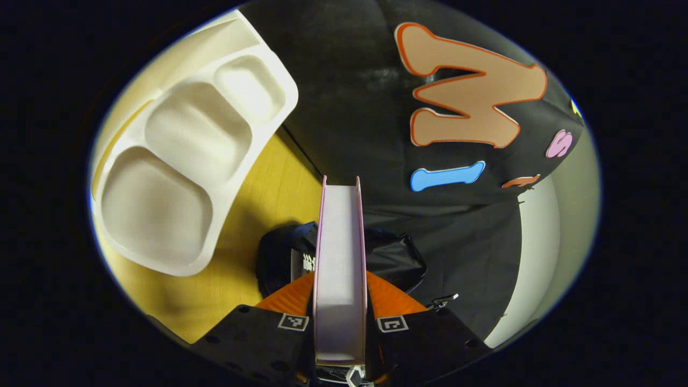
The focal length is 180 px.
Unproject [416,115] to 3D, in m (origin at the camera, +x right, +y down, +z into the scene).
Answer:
(0.138, -0.172, 0.273)

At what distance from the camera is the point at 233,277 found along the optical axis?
0.732 ft

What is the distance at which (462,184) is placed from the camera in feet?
1.750

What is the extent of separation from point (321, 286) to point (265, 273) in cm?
21.3

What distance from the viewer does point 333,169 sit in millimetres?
513

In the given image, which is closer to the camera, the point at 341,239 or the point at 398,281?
the point at 341,239

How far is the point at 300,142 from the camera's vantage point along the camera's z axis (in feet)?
1.291

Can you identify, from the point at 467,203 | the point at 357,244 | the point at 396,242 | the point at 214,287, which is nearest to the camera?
the point at 357,244

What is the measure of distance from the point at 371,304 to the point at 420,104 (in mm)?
328

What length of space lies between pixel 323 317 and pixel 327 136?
37.0 cm

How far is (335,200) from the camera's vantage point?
0.149 m

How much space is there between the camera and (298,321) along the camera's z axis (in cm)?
6.0

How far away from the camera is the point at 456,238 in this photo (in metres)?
0.868

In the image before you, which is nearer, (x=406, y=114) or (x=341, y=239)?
(x=341, y=239)

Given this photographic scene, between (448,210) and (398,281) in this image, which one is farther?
(448,210)

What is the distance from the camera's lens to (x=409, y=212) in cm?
82.4

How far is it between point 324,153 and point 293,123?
133 mm

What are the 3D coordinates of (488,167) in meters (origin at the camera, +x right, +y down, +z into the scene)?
(0.476, -0.106, 0.408)

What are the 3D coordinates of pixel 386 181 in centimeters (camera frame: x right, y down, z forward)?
(14.2, -5.4, 55.3)

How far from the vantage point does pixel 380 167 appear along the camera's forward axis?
48.3 centimetres

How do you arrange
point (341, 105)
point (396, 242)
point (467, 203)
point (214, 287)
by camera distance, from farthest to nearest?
point (467, 203) → point (396, 242) → point (341, 105) → point (214, 287)

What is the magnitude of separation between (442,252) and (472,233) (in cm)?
25.5

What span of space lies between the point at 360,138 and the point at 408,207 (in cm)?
52.9
